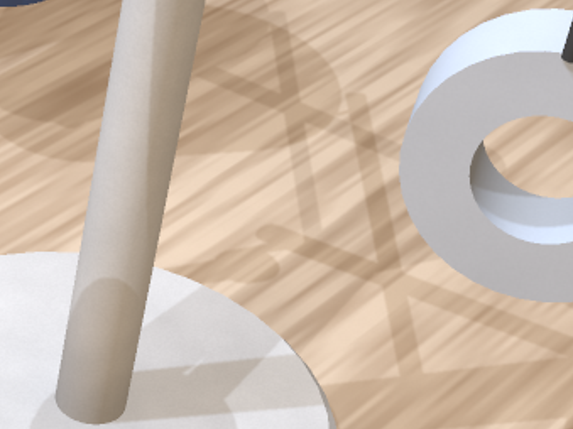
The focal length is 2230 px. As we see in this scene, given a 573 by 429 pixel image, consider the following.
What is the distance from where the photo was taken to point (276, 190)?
76.0 cm

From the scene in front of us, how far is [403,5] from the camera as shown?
0.880 m

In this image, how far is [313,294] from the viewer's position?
0.716 metres

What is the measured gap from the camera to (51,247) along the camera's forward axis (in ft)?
2.327

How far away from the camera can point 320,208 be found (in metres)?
0.756

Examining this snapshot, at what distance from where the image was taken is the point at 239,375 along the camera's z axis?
653 mm
